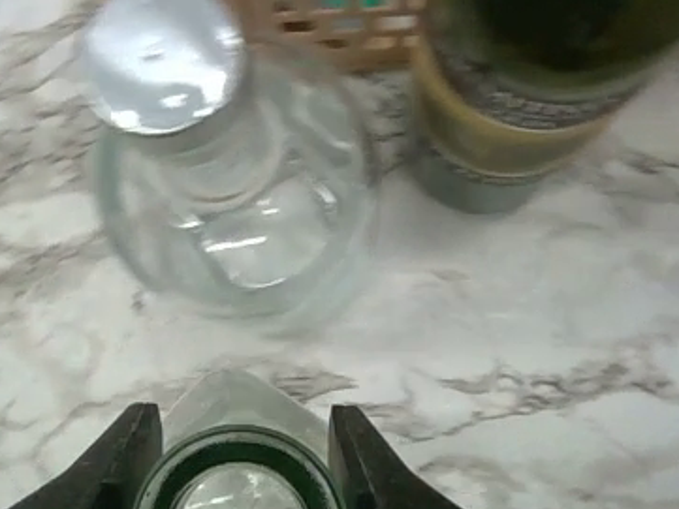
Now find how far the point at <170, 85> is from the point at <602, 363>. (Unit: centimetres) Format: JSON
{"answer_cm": 28.1}
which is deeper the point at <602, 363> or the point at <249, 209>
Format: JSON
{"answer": "point at <602, 363>"}
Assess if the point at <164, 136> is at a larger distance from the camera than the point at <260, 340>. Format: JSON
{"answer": false}
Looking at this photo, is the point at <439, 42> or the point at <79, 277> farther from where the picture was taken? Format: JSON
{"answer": "point at <79, 277>"}
